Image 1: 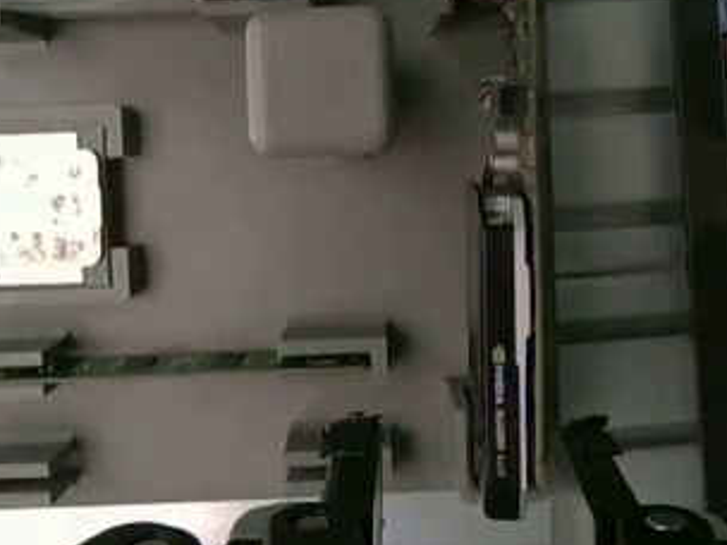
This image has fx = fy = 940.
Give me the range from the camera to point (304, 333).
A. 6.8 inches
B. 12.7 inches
B
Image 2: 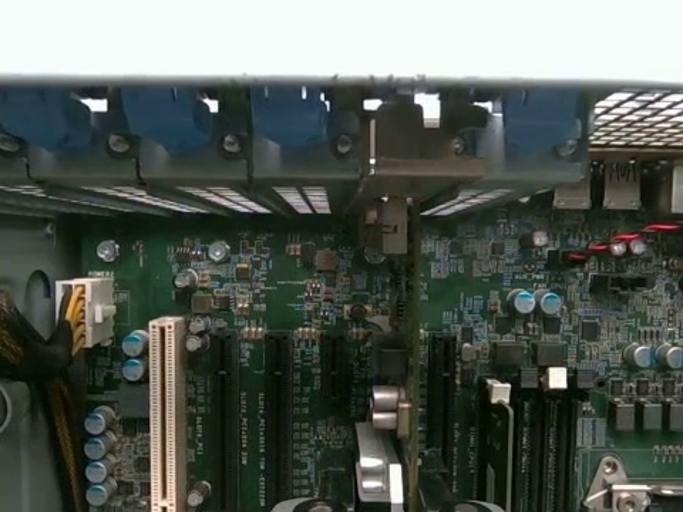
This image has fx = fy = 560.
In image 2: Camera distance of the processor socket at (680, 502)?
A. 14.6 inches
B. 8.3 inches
B
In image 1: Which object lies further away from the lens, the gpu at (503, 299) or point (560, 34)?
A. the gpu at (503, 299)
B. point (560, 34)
B
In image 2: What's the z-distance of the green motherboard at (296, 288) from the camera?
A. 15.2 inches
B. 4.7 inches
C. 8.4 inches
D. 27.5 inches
C
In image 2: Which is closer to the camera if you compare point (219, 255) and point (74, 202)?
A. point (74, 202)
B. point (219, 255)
A
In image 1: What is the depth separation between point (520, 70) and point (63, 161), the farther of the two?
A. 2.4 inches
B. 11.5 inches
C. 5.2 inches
A
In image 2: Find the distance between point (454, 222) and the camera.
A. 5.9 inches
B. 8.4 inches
B
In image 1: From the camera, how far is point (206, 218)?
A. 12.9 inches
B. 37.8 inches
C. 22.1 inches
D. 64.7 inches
A
